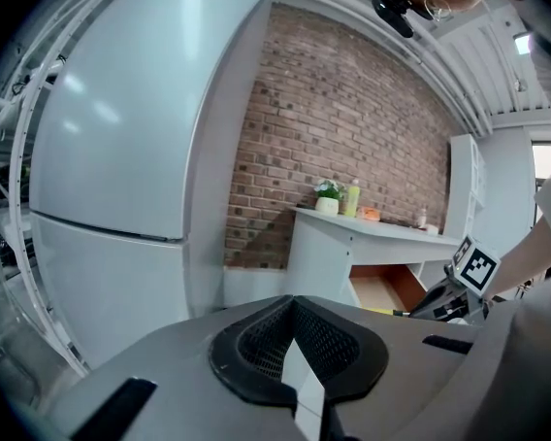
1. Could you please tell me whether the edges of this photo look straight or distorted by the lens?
The edges look curved and distorted, as with a wide-angle fisheye lens.
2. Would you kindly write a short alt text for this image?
Gripper's view of a refrigerator, a brick wall and a white counter with an open drawer.
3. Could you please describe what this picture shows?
A wide-angle view from a gripper shows a tall pale refrigerator beside a brick wall, with a white counter that has an open drawer and a few small items on top, and another gripper with a black-and-white marker at the right.
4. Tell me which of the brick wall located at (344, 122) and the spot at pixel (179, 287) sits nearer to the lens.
Going with the spot at pixel (179, 287).
